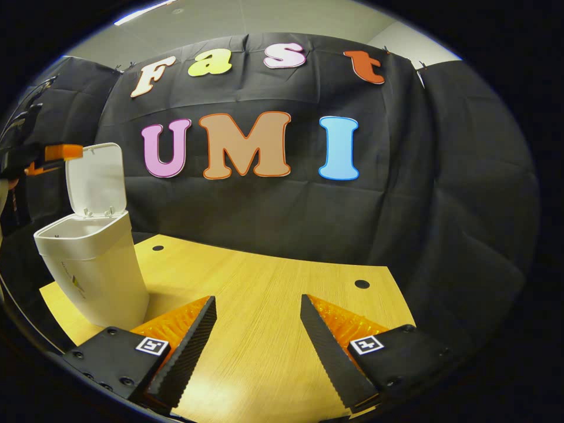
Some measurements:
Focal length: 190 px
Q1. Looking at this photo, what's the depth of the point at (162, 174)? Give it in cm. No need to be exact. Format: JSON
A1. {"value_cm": 70}

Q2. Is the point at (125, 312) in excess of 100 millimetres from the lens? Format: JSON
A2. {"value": true}

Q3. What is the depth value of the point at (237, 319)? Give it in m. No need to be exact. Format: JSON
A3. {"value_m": 0.36}

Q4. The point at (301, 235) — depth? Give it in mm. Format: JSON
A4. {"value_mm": 717}

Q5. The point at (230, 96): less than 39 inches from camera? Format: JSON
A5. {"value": true}

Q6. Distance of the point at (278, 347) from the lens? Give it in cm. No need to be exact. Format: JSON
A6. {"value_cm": 28}

